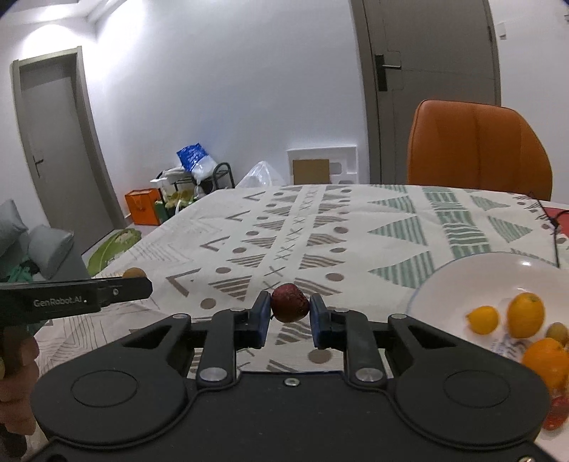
Comparing how far the spot at (172, 211) and the spot at (309, 11) are from the camera, the farther is the spot at (172, 211).
The spot at (290, 293) and the spot at (116, 109) differ in depth, and the closer of them is the spot at (290, 293).
The spot at (114, 206) is at a depth of 2.22m.
The spot at (172, 211) and the spot at (350, 229) sit about 1.98m from each other.
In this image, the depth of the spot at (350, 229) is roughly 0.34m.
In camera coordinates, the spot at (110, 135) has a depth of 2.02m.
